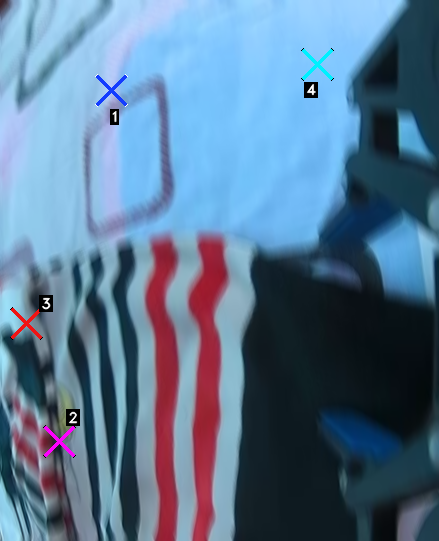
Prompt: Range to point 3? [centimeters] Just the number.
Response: 35.0

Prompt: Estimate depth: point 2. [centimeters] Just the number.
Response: 33.3

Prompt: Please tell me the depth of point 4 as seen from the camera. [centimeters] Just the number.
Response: 17.2

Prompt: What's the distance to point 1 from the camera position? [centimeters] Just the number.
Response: 29.4

